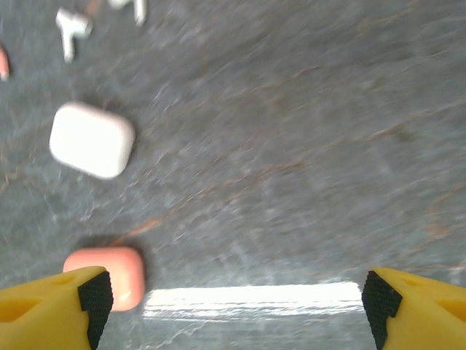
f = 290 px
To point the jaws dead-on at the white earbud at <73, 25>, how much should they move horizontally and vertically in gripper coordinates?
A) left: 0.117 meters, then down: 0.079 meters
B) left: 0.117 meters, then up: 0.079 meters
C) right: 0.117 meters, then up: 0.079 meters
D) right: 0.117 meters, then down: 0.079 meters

B)

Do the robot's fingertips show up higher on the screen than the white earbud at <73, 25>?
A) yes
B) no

B)

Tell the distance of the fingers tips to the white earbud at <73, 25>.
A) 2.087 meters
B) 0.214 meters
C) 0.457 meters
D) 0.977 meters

B)

